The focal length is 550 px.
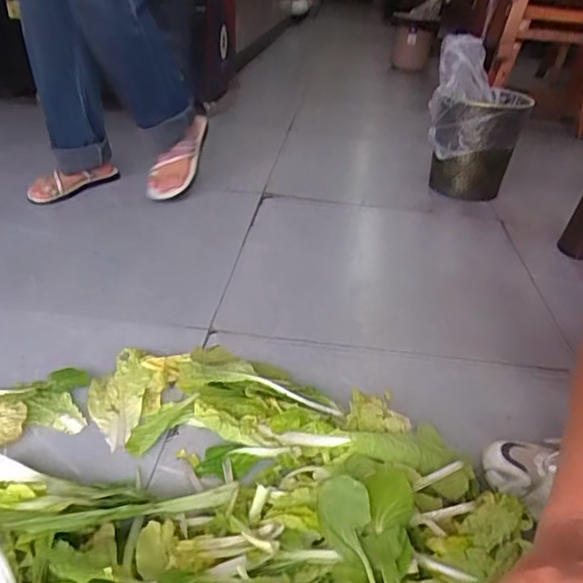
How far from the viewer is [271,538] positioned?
1.677ft

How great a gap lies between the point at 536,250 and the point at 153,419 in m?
0.958

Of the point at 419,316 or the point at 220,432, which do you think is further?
the point at 419,316

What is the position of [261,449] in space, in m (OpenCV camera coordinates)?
(-0.036, 0.187, 0.652)

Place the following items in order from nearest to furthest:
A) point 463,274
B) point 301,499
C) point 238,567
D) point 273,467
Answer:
point 238,567 < point 301,499 < point 273,467 < point 463,274

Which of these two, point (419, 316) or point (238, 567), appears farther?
point (419, 316)

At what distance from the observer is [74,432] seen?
688 mm

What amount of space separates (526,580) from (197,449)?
0.500 metres

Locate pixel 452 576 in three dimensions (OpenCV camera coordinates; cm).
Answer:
(14.1, 24.8, 48.0)

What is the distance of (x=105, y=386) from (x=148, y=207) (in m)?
0.631

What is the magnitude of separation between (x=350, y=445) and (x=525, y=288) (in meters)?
0.686

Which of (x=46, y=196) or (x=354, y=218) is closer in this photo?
(x=46, y=196)

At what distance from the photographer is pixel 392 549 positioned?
0.471 meters

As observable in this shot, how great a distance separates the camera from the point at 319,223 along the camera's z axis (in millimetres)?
1329

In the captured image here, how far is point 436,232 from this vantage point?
1408mm

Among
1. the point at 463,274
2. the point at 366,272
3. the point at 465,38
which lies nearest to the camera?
the point at 463,274

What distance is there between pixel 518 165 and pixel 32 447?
2.090 meters

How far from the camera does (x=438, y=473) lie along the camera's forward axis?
0.545 metres

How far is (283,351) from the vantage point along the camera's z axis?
0.861 meters

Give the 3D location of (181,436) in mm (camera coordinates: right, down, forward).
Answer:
(-140, 183, 696)

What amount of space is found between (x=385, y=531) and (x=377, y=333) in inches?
20.17

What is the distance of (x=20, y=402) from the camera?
0.710 meters

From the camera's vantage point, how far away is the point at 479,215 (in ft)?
5.031
